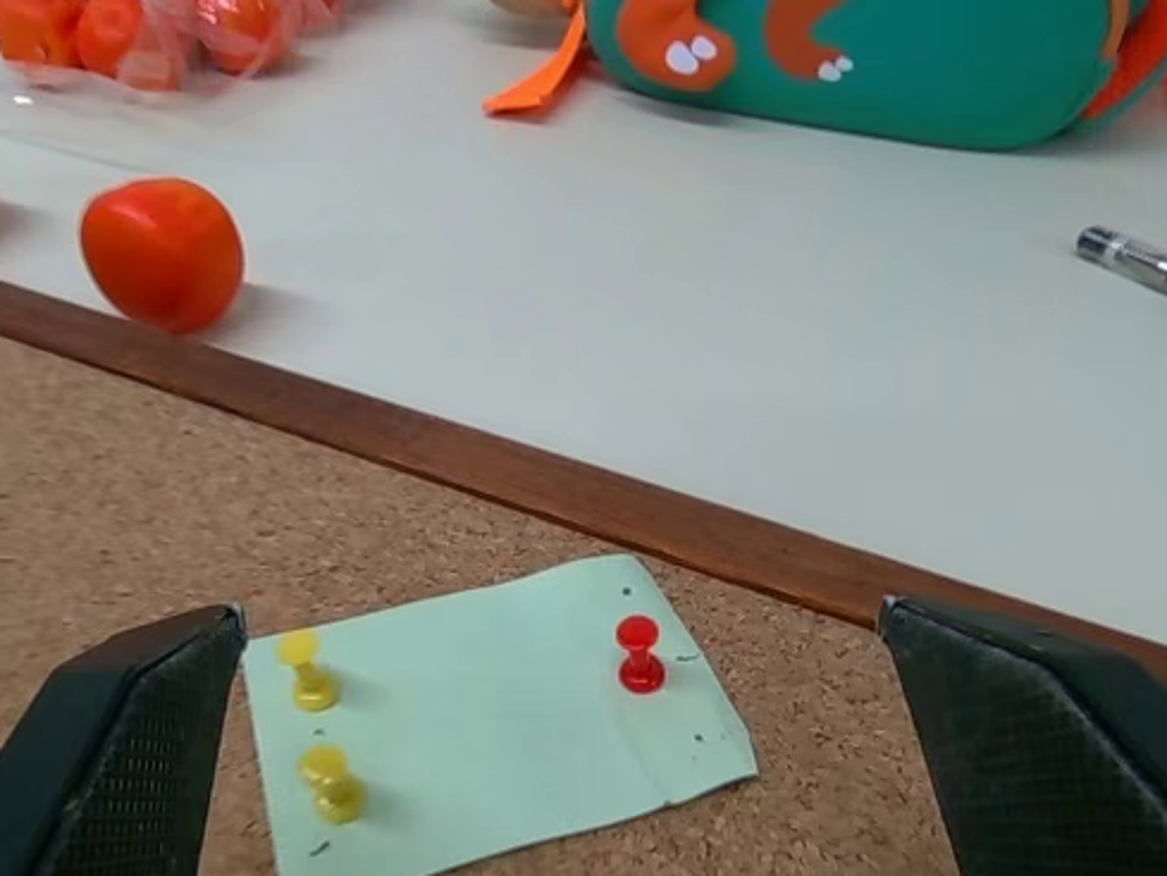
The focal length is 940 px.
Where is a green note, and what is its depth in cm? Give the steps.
Pixel: (497, 729)
Edges: (261, 779), (713, 668)
Span in pixels = √((713 − 261)² + (779 − 668)²) = 465 px
Physical span ≈ 7.5 cm
Depth = focal length × physical span / span in pixels = 940 × 7.5 / 465 = 15.2 cm
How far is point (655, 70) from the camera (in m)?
0.372
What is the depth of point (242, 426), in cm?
20.7
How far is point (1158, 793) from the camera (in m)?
0.063
